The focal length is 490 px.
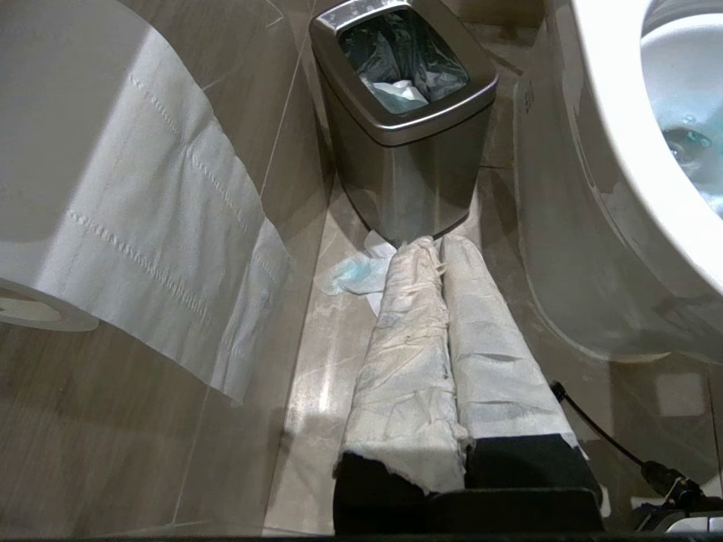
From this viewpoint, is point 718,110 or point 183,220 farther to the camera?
point 718,110

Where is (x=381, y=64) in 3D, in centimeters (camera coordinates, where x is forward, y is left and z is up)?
(71.0, -3.0, 30.2)

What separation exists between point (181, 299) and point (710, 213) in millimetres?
361

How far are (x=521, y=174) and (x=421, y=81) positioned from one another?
24.9 cm

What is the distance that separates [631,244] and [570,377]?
1.275 ft

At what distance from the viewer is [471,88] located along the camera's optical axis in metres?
0.564

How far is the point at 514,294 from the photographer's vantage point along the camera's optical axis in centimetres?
77.4

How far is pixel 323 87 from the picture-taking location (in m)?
0.631

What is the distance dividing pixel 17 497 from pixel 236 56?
1.240 feet

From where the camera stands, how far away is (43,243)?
0.143m

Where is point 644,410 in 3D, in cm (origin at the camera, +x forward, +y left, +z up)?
(68.1, -41.7, -20.6)

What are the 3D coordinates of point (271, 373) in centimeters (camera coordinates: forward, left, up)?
(64.3, 11.8, -13.6)

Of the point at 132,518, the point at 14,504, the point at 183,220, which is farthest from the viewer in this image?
the point at 132,518

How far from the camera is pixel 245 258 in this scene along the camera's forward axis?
26.8cm

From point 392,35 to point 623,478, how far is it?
27.63 inches

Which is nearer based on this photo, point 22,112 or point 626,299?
point 22,112

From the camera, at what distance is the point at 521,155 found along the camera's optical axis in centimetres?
83.4

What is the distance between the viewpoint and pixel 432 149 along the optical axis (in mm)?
591

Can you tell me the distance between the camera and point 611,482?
0.647 metres

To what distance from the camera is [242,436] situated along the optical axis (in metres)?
0.561

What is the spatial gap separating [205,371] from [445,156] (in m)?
0.455

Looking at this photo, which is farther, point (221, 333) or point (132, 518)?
point (132, 518)

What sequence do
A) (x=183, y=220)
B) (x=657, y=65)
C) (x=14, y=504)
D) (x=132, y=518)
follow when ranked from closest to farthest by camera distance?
(x=183, y=220) → (x=14, y=504) → (x=132, y=518) → (x=657, y=65)
